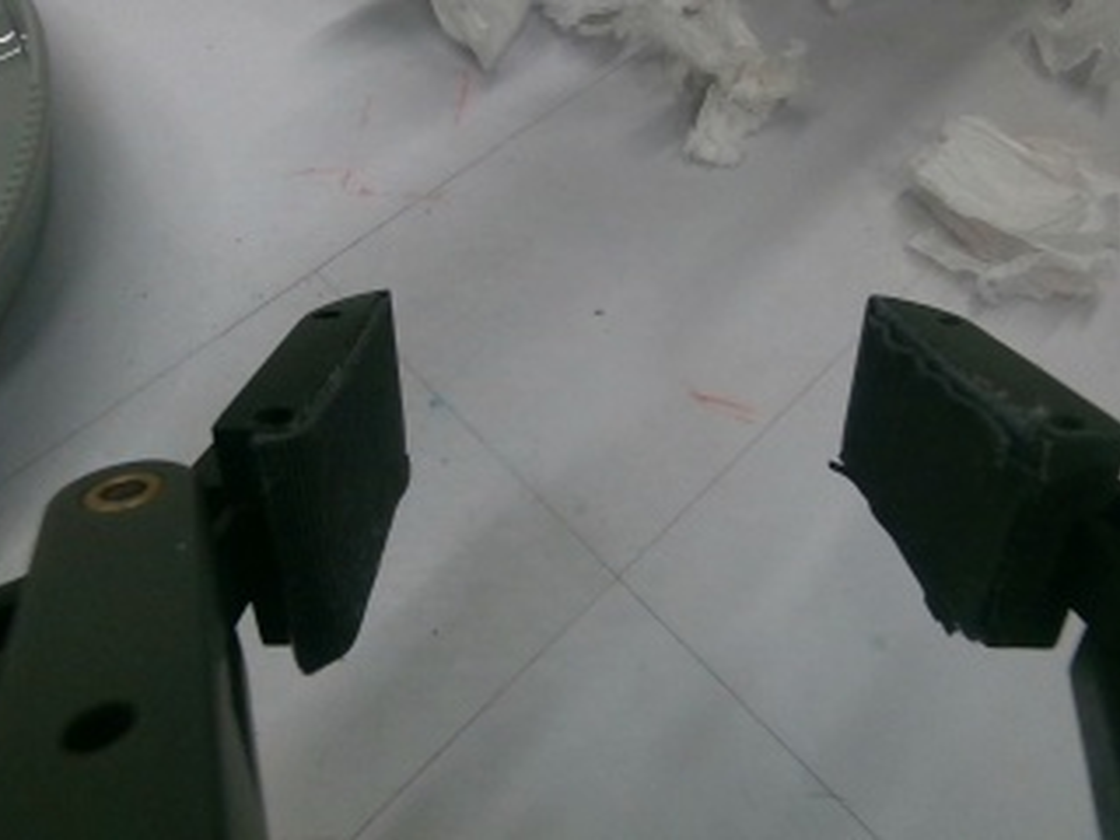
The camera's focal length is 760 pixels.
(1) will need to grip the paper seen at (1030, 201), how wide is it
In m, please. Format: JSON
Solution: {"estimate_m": 0.045}
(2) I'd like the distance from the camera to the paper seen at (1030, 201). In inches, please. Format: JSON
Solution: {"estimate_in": 7.0}
